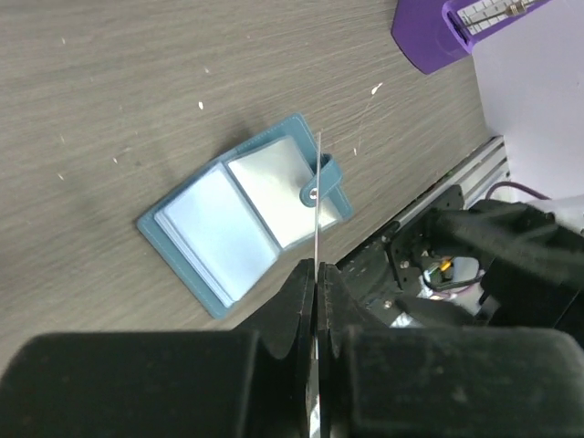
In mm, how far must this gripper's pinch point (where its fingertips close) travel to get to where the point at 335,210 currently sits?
204

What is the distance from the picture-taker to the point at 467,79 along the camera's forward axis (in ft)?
2.033

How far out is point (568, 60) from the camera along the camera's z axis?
1.882ft

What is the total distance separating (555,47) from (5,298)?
736mm

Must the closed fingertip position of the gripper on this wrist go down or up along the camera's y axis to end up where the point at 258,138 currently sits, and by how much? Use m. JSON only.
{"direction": "up", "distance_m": 0.083}

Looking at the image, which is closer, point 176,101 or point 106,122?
point 106,122

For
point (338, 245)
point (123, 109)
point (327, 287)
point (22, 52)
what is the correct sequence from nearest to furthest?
1. point (327, 287)
2. point (22, 52)
3. point (123, 109)
4. point (338, 245)

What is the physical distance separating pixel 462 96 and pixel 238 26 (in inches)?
16.30

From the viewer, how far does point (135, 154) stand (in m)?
0.286

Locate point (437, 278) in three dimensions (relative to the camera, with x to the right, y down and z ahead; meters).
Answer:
(0.207, 0.085, 0.544)

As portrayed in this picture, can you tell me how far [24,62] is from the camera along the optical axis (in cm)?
24.5

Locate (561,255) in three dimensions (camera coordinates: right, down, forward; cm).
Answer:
(13.0, 1.7, 17.9)

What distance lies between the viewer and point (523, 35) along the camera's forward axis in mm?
600

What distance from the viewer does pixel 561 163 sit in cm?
64.4

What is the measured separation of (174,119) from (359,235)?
9.28 inches

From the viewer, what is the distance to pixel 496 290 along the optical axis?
0.234 m

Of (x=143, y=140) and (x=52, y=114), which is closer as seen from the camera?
(x=52, y=114)

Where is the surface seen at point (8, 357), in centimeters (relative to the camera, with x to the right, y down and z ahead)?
(-16.4, 8.0, 24.0)

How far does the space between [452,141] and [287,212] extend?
0.365m

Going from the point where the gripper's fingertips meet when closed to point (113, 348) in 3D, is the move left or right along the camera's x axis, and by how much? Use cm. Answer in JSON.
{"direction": "left", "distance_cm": 2.3}

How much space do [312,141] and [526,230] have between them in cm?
17.2

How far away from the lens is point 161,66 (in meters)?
0.298

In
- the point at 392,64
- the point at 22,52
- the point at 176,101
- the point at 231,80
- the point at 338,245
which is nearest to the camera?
the point at 22,52

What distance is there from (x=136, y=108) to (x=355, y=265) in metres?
0.269

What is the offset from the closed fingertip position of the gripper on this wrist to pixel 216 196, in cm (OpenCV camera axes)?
(-6.6, -3.6, 16.2)

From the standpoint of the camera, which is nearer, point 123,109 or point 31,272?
point 31,272

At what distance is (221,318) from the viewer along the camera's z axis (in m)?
0.325
